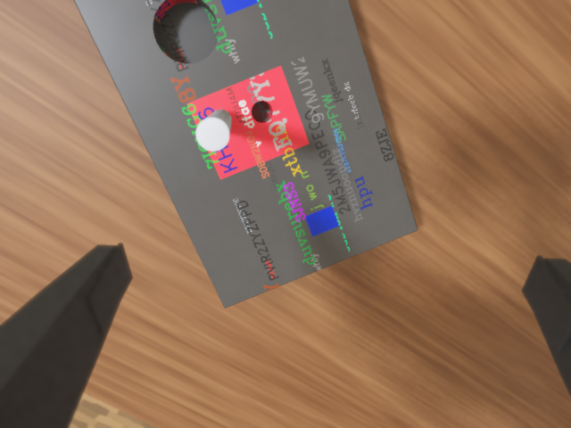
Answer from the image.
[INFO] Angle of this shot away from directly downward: 17 degrees
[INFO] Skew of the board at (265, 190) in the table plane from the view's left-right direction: 69 degrees
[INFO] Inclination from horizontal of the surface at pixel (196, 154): 0 degrees
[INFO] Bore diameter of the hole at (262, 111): 9 mm
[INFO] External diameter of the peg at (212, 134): 9 mm
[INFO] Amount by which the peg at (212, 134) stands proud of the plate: 67 mm
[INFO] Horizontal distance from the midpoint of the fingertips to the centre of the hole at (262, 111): 28 mm
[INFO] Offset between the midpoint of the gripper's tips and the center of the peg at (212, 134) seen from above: 34 mm
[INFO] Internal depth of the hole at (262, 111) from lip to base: 14 mm
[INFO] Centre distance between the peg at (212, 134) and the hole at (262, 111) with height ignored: 17 mm
